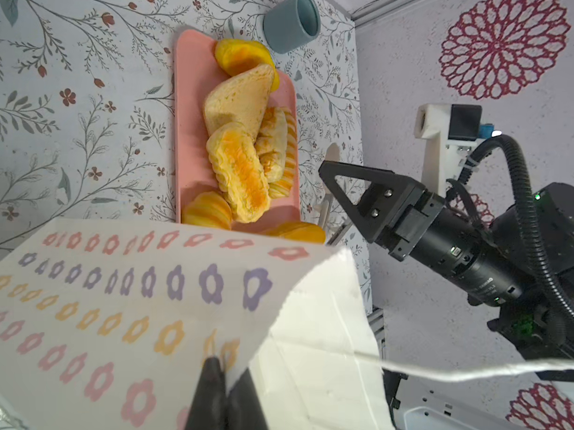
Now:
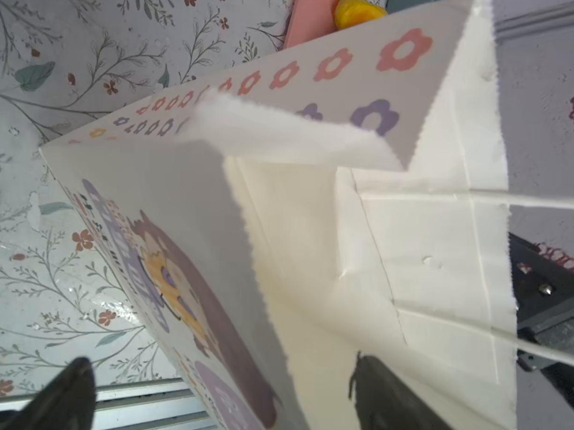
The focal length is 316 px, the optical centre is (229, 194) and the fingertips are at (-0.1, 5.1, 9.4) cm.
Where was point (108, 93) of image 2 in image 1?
[10, 219]
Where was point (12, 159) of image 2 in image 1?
out of view
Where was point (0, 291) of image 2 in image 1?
out of view
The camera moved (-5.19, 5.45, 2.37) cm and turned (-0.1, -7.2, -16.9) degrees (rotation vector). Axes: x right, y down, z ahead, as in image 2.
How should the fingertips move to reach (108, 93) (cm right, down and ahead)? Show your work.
In image 1: (10, 219)
Lens distortion: small, but non-square pixels can throw off triangulation
Depth ~ 28.9 cm
Right of the camera ~ -11.0 cm
Down from the camera ~ -8.7 cm
From the fingertips = (right, down, depth) - fingertips = (-11.0, -8.7, 28.9) - (-0.1, 5.1, 9.4) = (-10.9, -13.8, 19.5) cm
Between the fingers? no
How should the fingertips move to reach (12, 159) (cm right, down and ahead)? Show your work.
In image 1: out of view, so can't triangulate
Depth ~ 25.3 cm
Right of the camera = (x - centre x) * depth / focal length = (12 - 229) * 25.3 / 316 = -17.4 cm
Down from the camera = (y - centre y) * depth / focal length = (159 - 194) * 25.3 / 316 = -2.8 cm
From the fingertips = (right, down, depth) - fingertips = (-17.4, -2.8, 25.3) - (-0.1, 5.1, 9.4) = (-17.3, -7.9, 15.9) cm
Between the fingers? no
